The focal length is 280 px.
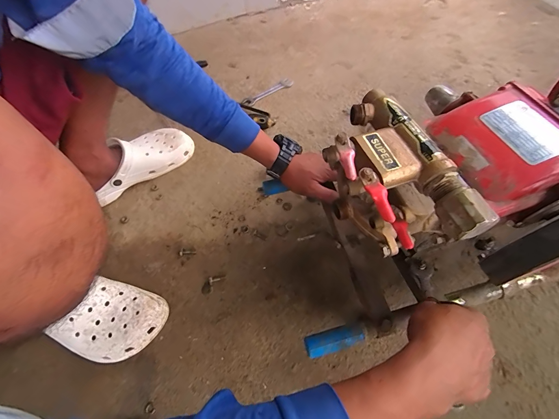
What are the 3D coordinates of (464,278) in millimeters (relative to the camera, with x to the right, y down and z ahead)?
(320, 119, 477)

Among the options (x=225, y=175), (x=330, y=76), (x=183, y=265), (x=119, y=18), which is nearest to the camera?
(x=119, y=18)

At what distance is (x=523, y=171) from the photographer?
0.293 m

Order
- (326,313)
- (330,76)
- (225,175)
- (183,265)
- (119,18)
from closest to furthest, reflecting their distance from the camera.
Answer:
(119,18), (326,313), (183,265), (225,175), (330,76)

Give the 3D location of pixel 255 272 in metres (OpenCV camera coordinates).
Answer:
(-0.044, 0.114, 0.501)

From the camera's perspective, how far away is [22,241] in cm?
10.9

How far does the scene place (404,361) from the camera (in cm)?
22.9

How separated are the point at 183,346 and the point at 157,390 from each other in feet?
0.213

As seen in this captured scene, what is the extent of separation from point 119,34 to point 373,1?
3.372ft

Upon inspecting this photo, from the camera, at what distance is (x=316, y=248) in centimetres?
51.2

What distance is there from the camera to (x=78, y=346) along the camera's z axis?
0.425 meters

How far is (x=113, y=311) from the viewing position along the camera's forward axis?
428mm

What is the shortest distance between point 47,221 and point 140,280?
42.8 cm

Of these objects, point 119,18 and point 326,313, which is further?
point 326,313

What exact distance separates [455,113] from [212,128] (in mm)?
322

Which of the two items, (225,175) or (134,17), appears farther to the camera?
(225,175)

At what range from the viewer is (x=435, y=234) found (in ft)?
1.010

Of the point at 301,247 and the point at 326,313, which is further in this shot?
the point at 301,247

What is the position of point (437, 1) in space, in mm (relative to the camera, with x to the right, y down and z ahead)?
(556, -733, 977)

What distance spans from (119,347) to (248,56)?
0.801 m

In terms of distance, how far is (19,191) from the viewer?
10.9cm

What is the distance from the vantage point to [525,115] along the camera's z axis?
323mm

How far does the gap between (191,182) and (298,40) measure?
1.902 ft
